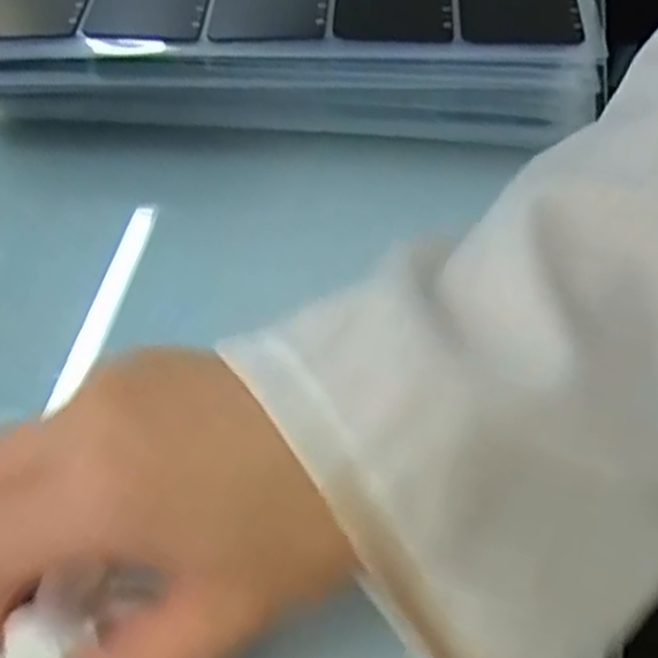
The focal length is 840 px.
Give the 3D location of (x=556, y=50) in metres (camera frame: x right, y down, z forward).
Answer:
(0.091, -0.111, 0.328)

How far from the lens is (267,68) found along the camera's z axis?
1.129 ft

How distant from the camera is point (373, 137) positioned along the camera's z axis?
35.9 centimetres

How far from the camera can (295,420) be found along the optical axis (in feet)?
0.650

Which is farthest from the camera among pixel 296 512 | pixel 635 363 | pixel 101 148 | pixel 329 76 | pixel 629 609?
pixel 101 148

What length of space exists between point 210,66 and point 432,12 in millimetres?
98

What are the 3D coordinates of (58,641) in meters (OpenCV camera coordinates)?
(-0.066, 0.076, 0.211)

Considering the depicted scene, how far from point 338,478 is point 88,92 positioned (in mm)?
247

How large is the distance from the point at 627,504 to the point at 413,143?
0.618ft

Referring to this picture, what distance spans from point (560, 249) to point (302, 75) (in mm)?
159

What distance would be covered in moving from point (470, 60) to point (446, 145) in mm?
40

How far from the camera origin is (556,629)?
0.221 metres

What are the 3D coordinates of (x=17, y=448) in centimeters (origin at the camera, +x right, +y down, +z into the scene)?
(-7.5, 2.9, 20.5)

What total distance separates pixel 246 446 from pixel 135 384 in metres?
0.034

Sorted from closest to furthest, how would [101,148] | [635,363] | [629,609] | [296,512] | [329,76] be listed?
[296,512] → [635,363] → [629,609] → [329,76] → [101,148]

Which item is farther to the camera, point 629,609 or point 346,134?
point 346,134

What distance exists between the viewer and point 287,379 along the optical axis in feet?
0.673

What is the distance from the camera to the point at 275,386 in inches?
8.07

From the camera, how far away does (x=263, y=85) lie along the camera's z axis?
349mm

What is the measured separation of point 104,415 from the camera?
197 mm

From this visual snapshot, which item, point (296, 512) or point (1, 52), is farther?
point (1, 52)

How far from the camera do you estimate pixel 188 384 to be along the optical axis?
0.208 metres
